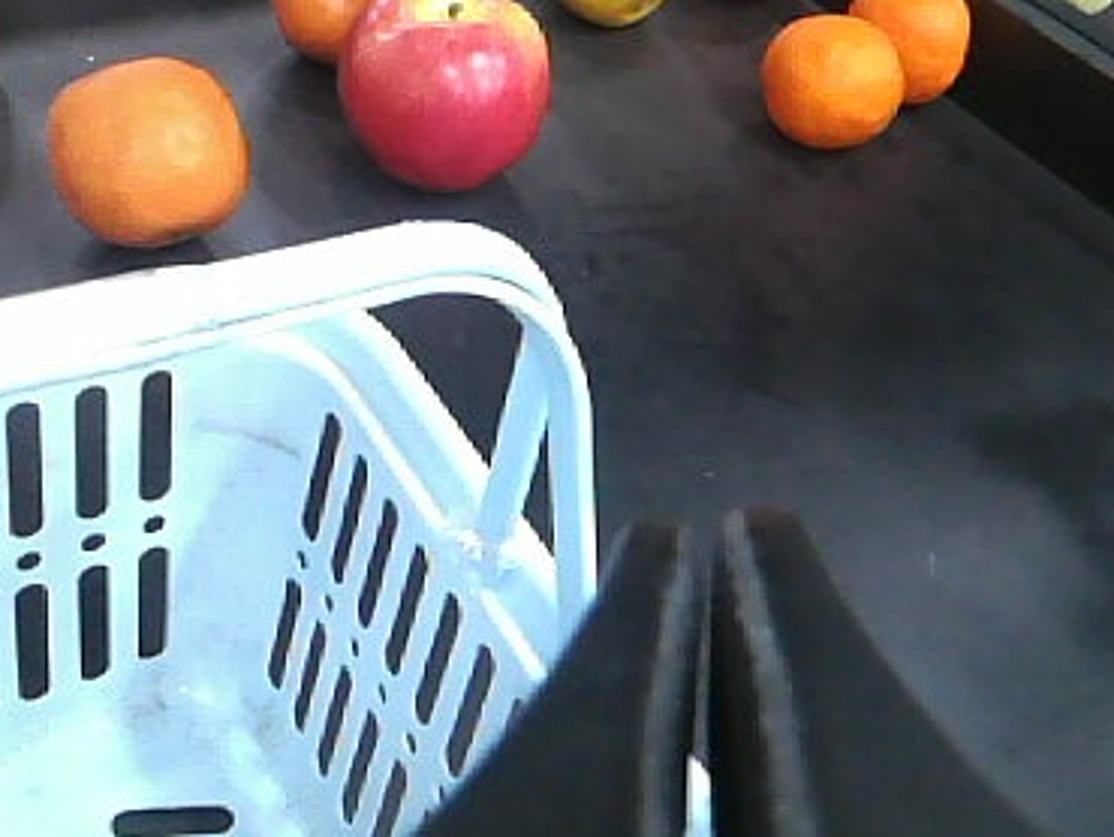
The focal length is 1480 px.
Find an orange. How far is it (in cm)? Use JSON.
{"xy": [146, 130], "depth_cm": 57.5}
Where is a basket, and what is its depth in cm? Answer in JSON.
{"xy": [164, 582], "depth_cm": 43.6}
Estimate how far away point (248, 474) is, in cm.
42.0
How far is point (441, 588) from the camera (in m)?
0.370
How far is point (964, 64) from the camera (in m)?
0.879
